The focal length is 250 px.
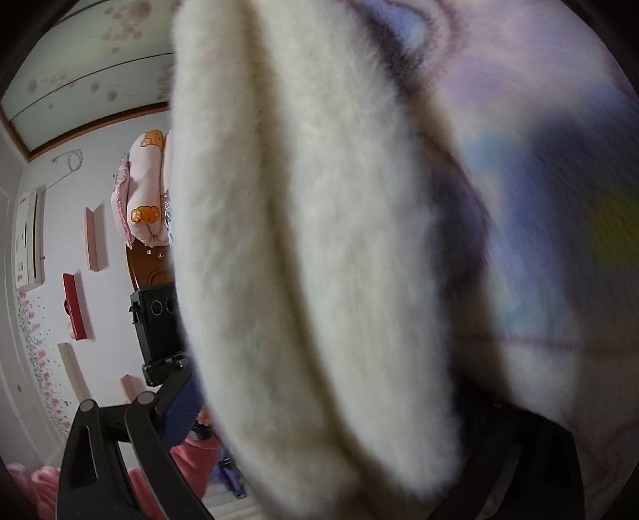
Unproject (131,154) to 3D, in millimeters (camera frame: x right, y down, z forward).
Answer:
(-1116, -710, 990)

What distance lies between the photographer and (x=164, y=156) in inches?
42.22

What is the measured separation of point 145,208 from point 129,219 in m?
0.12

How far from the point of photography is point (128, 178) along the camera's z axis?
948 mm

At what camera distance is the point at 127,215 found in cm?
97.4

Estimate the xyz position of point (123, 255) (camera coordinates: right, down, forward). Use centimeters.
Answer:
(-147.3, -14.2, 138.5)

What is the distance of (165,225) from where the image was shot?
1204 millimetres

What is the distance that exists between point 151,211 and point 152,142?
1.437 ft

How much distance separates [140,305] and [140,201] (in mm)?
1118

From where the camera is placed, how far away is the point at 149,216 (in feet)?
3.36

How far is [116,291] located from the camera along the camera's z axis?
4.371 feet

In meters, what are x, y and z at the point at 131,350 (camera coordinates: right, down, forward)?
(-1.388, 0.552, 1.334)

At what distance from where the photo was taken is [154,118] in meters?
1.58

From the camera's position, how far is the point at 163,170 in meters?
1.06

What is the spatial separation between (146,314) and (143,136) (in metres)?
1.45

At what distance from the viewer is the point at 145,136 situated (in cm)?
98.9
